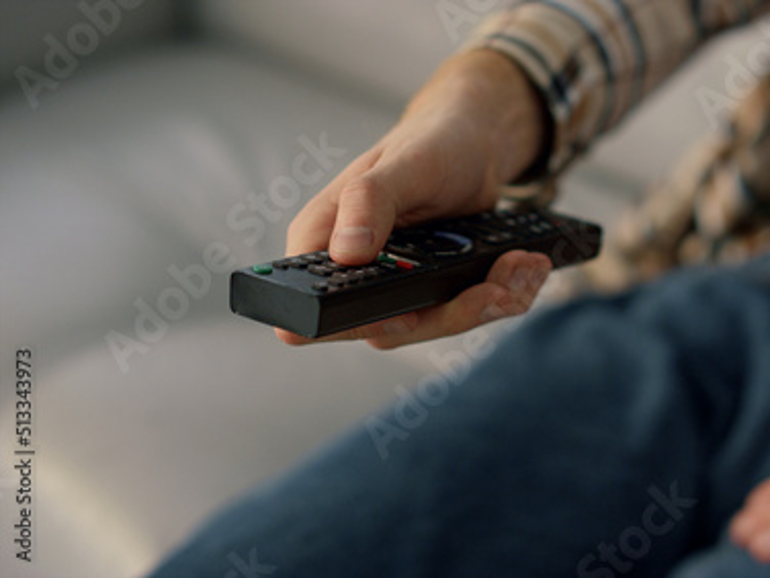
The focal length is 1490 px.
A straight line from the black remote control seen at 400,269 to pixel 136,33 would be twenty-two centimetres long.
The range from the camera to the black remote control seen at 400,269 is sixty-six centimetres.
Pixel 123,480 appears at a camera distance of seventy-three centimetres.
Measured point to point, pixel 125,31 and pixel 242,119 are seven centimetres apart.
